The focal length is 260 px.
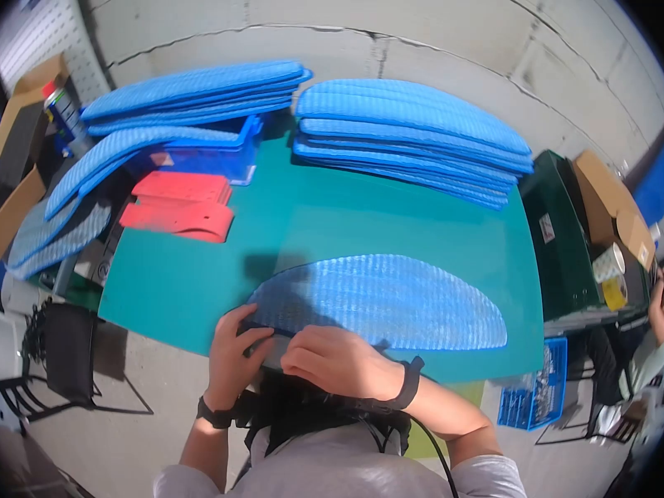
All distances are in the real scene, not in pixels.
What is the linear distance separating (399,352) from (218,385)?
296mm

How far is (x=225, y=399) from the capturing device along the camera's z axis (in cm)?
28.8

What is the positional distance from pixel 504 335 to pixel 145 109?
2.818 ft

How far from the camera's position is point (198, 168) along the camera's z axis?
17.62 inches

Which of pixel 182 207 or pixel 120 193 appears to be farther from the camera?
pixel 120 193

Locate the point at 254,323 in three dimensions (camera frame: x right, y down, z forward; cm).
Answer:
(-12.1, 11.7, 37.3)

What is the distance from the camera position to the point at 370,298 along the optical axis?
41.6 cm

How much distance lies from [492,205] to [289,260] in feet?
1.66

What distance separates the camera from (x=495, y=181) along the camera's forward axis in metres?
0.50

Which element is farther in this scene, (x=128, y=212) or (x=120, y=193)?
(x=120, y=193)

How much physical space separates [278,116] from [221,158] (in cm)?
21.5

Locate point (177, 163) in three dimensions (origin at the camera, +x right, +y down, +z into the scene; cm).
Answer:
(-32.2, -18.2, 44.4)

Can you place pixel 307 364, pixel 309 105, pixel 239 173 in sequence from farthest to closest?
pixel 239 173 > pixel 309 105 > pixel 307 364

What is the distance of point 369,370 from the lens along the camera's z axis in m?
0.25

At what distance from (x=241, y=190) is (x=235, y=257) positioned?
146 millimetres

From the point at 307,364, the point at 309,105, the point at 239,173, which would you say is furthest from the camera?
the point at 239,173

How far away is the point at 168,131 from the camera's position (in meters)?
0.36

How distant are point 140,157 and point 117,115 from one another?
12.3 cm

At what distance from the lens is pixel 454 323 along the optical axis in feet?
1.34

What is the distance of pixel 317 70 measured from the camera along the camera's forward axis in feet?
1.59

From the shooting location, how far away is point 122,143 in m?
0.31

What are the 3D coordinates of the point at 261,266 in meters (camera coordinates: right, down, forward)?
(-0.124, 0.032, 0.439)
